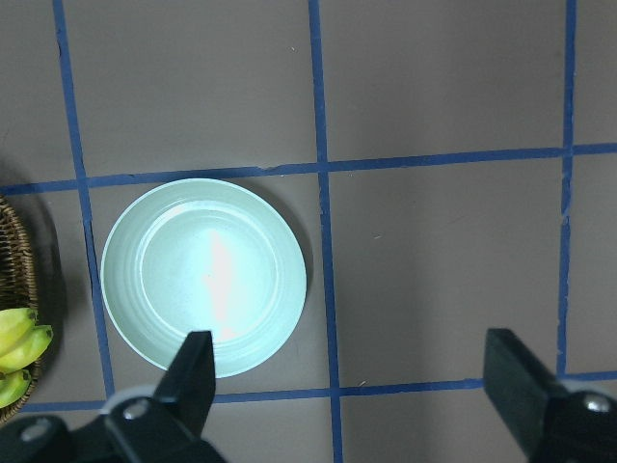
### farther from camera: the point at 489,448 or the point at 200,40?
the point at 489,448

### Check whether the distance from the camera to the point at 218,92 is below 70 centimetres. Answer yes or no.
yes

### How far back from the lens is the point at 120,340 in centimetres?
47.1 centimetres

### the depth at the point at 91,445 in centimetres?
9.6 centimetres

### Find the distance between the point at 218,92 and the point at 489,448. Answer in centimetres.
46.8 centimetres

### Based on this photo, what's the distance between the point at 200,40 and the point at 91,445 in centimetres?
40.3 centimetres

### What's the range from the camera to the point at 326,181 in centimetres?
44.5 centimetres

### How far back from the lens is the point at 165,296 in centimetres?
45.6 centimetres

